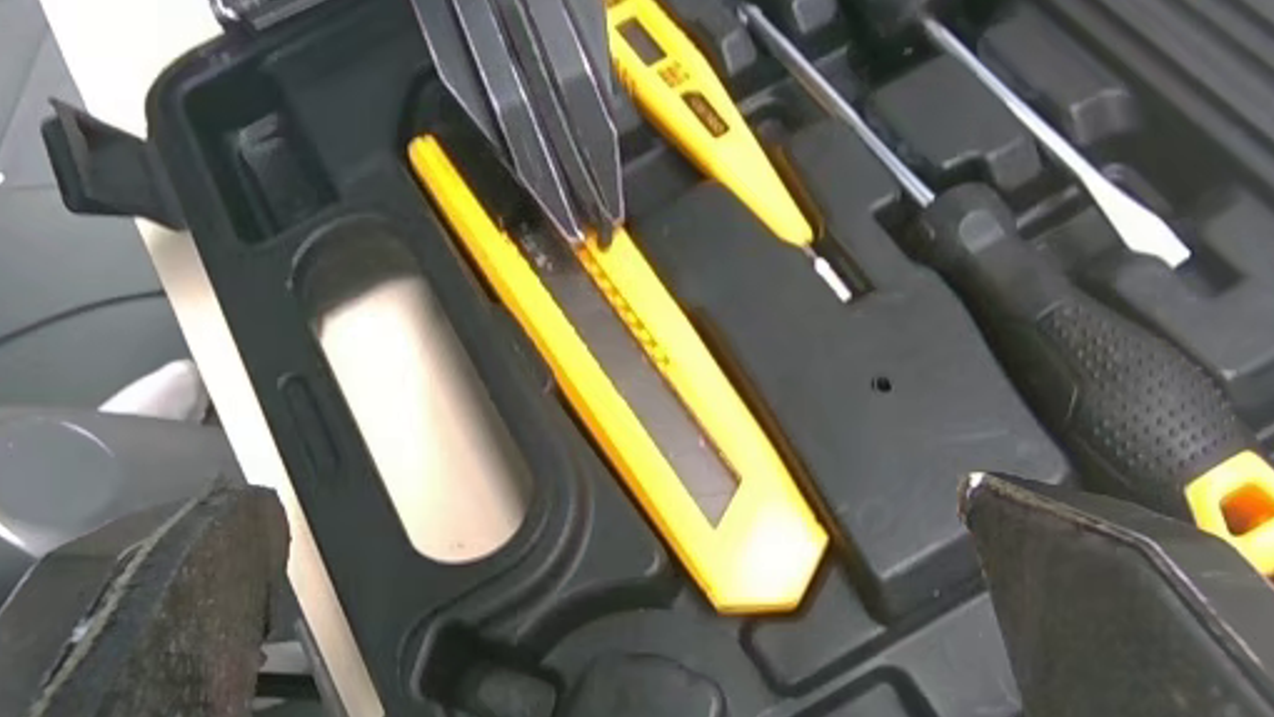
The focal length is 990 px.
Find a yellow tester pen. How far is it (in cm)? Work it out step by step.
Pixel: (700, 73)
Endpoints: (653, 118), (713, 69)
Size in pixels = √((713 − 653)² + (118 − 69)²) = 77 px
True size ≈ 1.7 cm
Distance = focal length × true size / size in pixels = 990 × 1.7 / 77 = 21.9 cm
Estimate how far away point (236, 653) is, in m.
0.086
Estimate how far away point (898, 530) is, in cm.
15.6
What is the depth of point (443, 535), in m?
0.186
